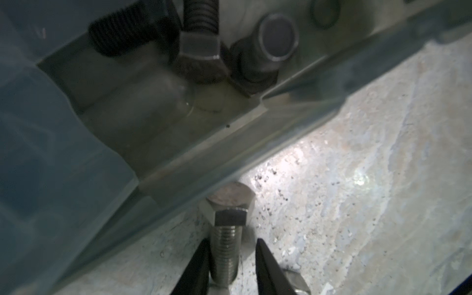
The gap between the jaw tips and the silver screw @ <226, 250> is about 0.4 inches.
